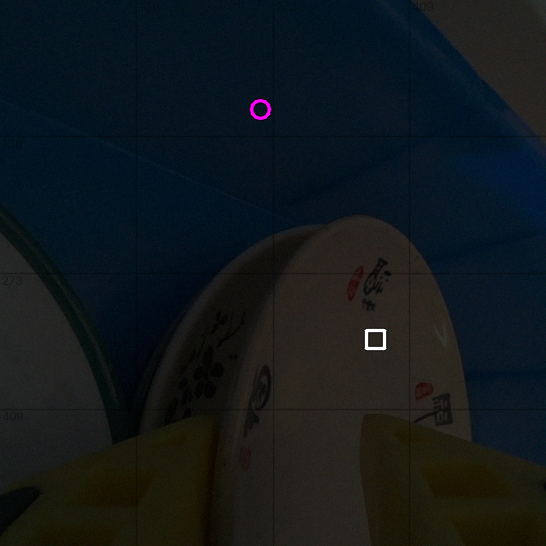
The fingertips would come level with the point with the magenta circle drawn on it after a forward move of 6.5 cm.
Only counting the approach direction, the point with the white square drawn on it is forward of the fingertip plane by 5.9 cm.
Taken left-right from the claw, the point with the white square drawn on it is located 2.9 cm right.
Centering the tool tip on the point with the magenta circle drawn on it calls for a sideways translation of 0.9 cm left.
